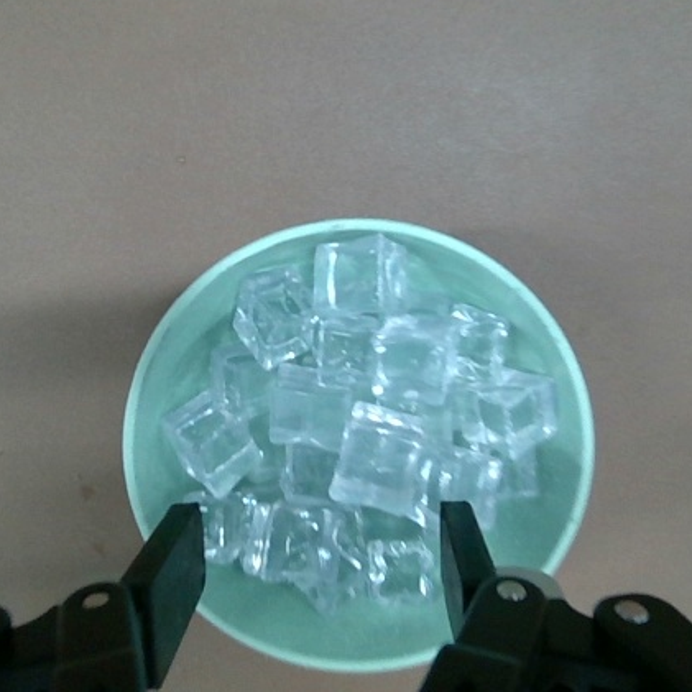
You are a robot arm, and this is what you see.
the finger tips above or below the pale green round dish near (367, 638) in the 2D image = Above.
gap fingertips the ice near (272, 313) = 6 centimeters.
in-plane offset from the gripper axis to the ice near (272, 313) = Left: 2 centimeters / up: 5 centimeters.
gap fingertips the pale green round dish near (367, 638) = 5 centimeters.
